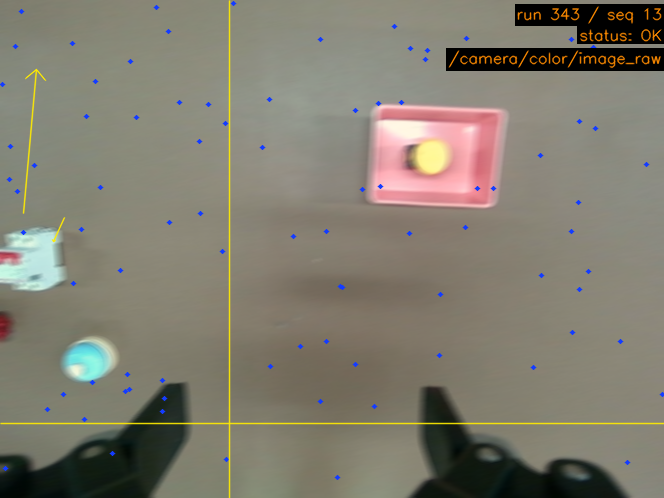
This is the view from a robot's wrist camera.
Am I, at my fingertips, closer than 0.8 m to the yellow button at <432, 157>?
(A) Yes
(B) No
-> (A)
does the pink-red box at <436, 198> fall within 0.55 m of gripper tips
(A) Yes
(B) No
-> (A)
